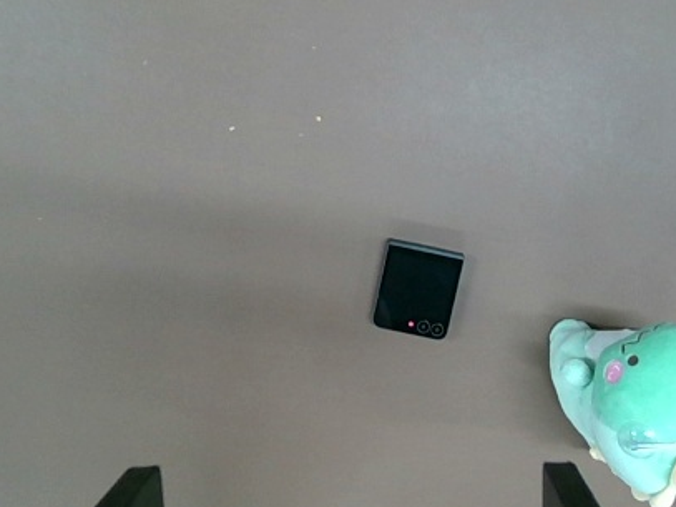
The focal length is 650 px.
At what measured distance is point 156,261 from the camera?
2.061 ft

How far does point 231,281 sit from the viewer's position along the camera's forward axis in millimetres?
623

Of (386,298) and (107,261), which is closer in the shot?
(386,298)

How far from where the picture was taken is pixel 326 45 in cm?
57.7

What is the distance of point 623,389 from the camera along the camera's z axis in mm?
438

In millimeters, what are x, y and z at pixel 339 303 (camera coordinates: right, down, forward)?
(2, 47, 613)

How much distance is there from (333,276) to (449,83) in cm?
20.7

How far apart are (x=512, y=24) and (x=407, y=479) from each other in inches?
17.39

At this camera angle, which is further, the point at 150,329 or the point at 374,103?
the point at 150,329

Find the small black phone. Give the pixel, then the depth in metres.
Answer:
[417, 286], 0.589 metres

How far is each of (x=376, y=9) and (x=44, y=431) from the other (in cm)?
52.3

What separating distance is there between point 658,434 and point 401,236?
27.5cm

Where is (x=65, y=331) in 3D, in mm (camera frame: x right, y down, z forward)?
(-264, 76, 651)

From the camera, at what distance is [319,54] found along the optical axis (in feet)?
1.90

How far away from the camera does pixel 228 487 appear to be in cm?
65.7

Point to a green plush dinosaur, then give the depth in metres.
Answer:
[650, 409], 0.422 metres

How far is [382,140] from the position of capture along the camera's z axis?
23.02 inches

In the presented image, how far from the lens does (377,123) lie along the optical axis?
58.3 centimetres
